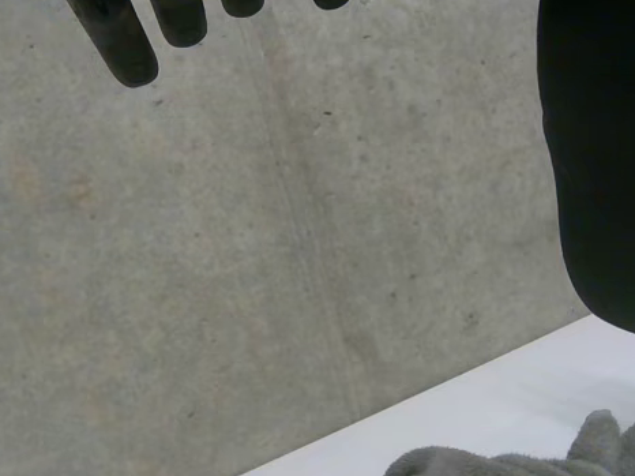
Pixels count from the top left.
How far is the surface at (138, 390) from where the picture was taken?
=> Around 67.7 cm.
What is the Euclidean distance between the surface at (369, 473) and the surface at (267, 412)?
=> That's roughly 16.2 cm.
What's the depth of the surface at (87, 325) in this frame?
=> Approximately 65.7 cm.
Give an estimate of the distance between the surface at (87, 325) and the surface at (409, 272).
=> Looks like 42.6 cm.
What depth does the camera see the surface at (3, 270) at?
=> The surface at (3, 270) sits about 62.8 cm away.
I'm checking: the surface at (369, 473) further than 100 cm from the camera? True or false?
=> false
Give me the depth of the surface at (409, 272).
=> Maybe 77.4 cm.
